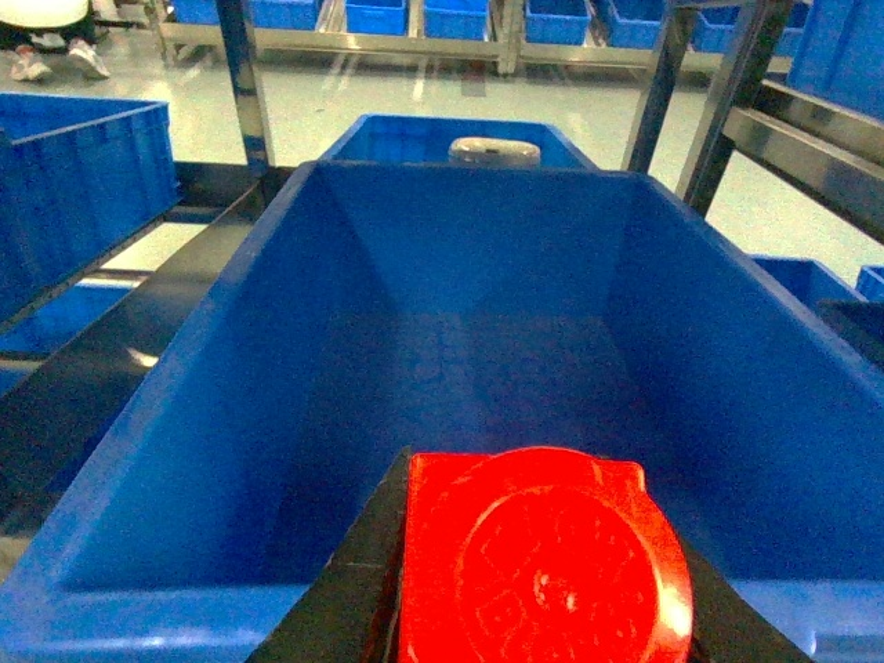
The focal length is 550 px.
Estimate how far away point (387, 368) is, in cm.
55.3
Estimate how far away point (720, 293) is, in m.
0.401
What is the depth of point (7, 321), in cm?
60.4
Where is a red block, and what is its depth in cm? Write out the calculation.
Pixel: (546, 560)
Edge pixels: (404, 555), (683, 555)
Apparent size = 683 - 404 = 279 px
Physical size ≈ 3.4 cm
Depth = focal length * physical size / apparent size = 550 * 3.4 / 279 = 6.7 cm
